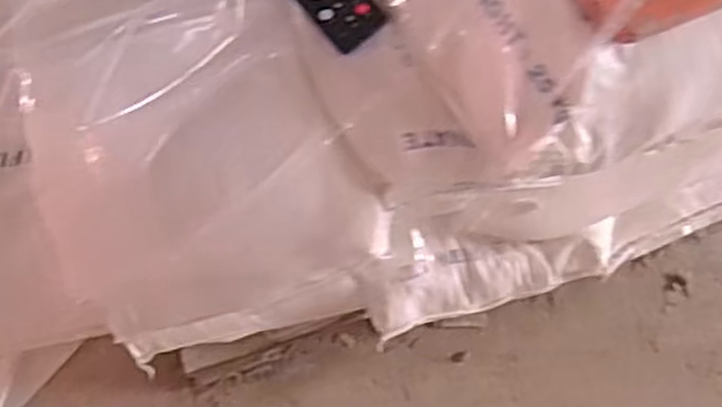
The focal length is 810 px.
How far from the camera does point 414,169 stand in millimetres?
911

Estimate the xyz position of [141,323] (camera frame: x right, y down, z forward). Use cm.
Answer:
(-25.8, 13.8, 94.5)

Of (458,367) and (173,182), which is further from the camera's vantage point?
(458,367)

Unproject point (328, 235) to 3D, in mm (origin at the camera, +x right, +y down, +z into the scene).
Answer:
(-39, 34, 920)

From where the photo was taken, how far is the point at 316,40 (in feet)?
3.064

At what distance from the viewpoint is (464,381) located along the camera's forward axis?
1.350m

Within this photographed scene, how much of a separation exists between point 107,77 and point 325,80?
0.249 meters

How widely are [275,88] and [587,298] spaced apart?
28.19 inches

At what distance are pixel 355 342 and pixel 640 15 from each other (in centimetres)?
74.2

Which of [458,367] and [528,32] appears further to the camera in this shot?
[458,367]

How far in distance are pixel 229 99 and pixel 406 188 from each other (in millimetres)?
226

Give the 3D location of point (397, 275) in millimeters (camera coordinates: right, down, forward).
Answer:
(48, 95, 1117)

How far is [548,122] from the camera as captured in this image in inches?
34.41

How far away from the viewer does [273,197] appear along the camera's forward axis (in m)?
0.913

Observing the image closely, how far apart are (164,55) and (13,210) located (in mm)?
666

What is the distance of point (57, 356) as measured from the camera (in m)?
1.356

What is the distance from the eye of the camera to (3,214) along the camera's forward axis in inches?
55.59

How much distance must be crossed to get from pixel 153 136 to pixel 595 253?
0.654 m

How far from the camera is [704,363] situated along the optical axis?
1.372m

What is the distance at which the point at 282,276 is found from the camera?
92.6 cm
